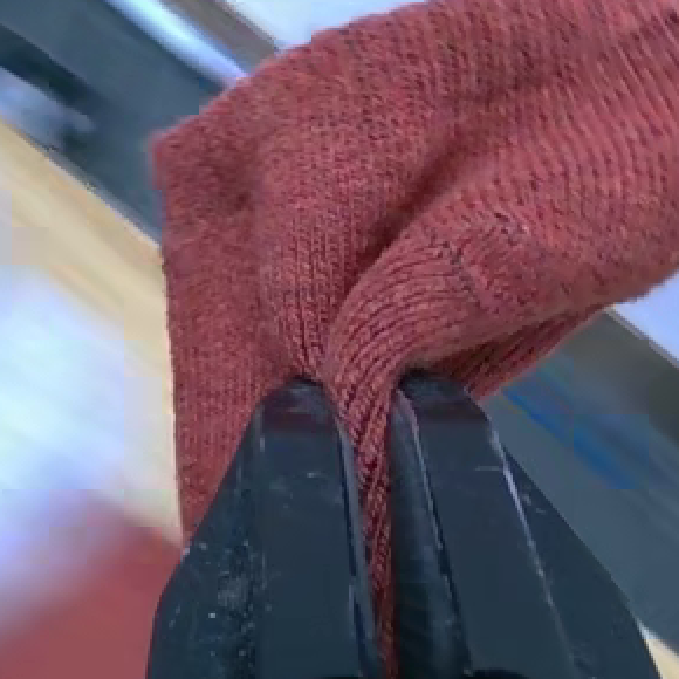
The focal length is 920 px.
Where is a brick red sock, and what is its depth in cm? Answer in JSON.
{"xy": [469, 172], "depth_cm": 10.2}
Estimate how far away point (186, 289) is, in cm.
12.3
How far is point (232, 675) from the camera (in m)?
0.061
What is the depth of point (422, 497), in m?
0.073
